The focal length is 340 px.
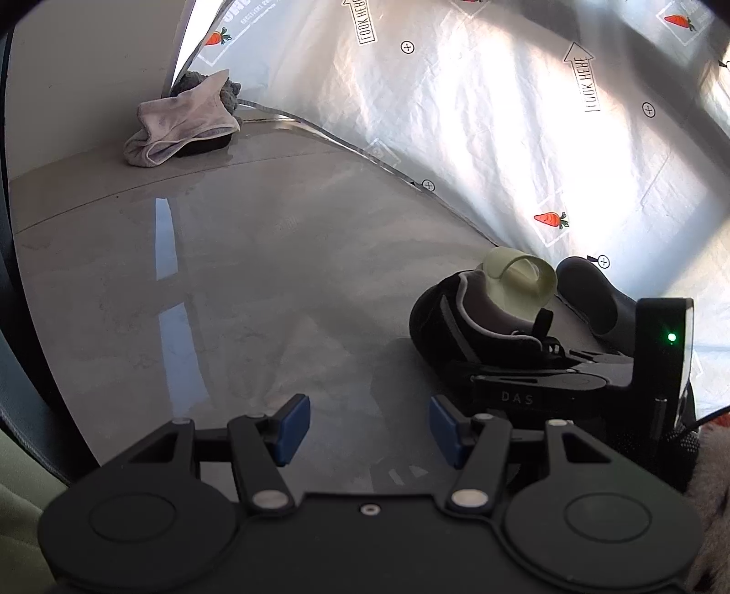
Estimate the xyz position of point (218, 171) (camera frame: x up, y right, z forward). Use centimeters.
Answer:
(18.3, -21.0, 43.8)

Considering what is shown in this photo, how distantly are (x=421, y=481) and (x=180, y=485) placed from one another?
0.21 meters

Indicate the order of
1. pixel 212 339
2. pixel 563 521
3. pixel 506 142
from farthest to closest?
pixel 506 142, pixel 212 339, pixel 563 521

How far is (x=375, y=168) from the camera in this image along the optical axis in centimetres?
67.1

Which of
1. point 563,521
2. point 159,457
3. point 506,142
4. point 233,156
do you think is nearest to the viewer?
point 563,521

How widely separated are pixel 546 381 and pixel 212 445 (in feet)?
0.66

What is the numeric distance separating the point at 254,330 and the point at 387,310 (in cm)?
14.5

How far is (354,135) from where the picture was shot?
69.0cm

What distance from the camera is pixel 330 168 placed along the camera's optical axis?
0.58 m

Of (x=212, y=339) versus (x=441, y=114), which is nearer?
(x=212, y=339)

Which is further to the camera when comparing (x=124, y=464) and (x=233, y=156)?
(x=233, y=156)

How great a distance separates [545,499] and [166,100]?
0.54 metres

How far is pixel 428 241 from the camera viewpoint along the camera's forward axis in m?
0.52

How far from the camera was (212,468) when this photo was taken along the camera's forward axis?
17.5 centimetres

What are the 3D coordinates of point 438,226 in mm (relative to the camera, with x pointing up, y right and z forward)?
(122, 128, 578)

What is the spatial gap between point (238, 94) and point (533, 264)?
2.057 feet

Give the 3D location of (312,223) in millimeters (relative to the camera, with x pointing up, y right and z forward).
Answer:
(95, -67, 430)

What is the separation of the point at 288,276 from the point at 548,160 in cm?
53.8

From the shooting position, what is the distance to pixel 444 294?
0.29 metres

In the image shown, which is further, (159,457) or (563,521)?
(159,457)

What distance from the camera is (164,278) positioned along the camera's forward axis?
271 mm

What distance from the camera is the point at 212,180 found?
41.5 centimetres

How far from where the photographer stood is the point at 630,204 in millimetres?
478
